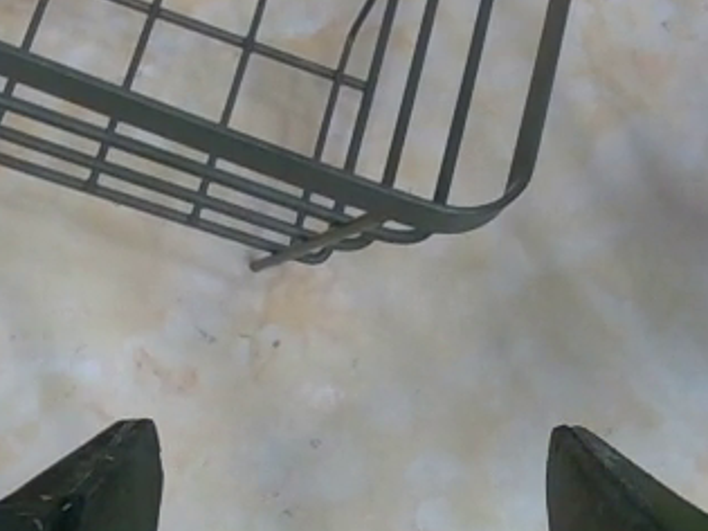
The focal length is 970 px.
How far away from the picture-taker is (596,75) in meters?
0.375

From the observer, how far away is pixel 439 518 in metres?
0.300

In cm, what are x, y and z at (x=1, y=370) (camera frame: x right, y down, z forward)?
(-10.1, 3.0, 27.4)

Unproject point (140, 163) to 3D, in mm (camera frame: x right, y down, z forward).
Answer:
(-67, -31, 305)

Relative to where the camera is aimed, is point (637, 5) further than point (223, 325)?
Yes

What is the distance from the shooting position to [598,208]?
0.356m

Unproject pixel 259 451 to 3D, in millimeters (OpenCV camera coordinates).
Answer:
(-28, 56, 290)

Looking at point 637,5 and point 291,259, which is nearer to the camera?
point 291,259

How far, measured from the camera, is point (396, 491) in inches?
11.75

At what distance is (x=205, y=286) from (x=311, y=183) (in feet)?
0.361

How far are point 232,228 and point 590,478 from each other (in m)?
0.193

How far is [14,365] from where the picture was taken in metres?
0.276

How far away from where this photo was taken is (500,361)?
0.324 meters

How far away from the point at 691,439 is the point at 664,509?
24.9cm

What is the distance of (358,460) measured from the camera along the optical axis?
0.298m

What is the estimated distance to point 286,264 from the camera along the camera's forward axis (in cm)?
31.1

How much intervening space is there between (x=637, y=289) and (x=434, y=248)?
0.078 metres

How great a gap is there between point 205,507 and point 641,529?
19.9cm

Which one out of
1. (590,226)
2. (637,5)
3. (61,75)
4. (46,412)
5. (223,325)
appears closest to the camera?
(61,75)

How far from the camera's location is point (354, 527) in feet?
0.955

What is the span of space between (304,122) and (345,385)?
90 mm

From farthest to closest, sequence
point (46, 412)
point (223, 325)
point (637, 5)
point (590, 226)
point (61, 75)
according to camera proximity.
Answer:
point (637, 5)
point (590, 226)
point (223, 325)
point (46, 412)
point (61, 75)

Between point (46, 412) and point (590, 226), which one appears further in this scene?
point (590, 226)
